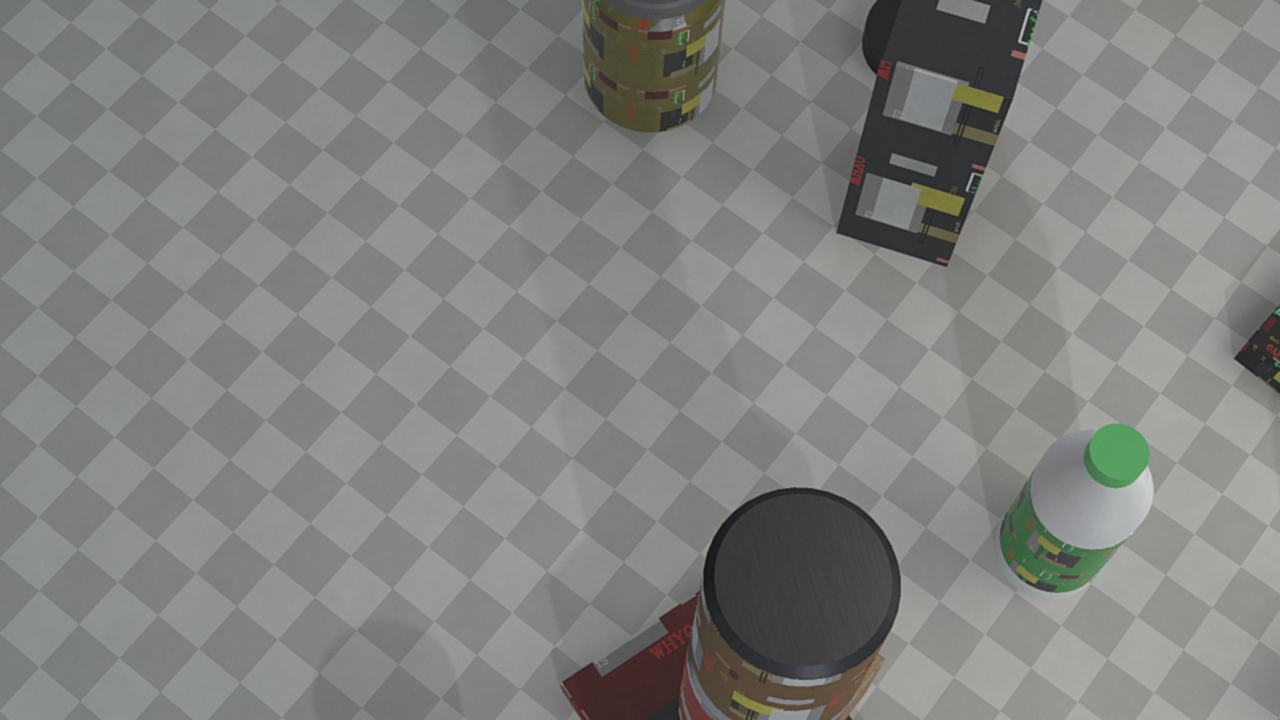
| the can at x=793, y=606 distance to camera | 707 mm |
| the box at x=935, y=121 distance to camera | 1031 mm |
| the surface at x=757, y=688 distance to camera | 729 mm |
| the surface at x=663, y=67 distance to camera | 1130 mm |
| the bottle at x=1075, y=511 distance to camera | 983 mm |
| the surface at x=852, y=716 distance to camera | 1071 mm |
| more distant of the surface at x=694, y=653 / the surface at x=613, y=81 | the surface at x=613, y=81 |
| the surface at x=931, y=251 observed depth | 1164 mm |
